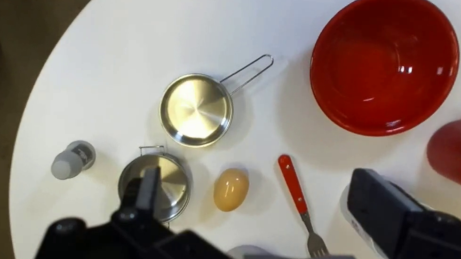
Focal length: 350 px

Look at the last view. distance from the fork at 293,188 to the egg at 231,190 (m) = 0.090
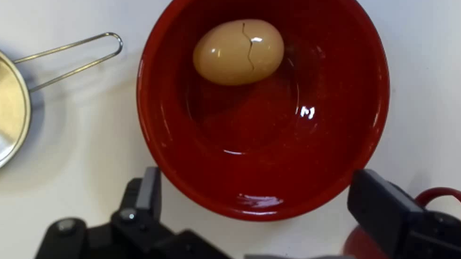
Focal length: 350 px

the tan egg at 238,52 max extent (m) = 0.058
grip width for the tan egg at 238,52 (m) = 0.040
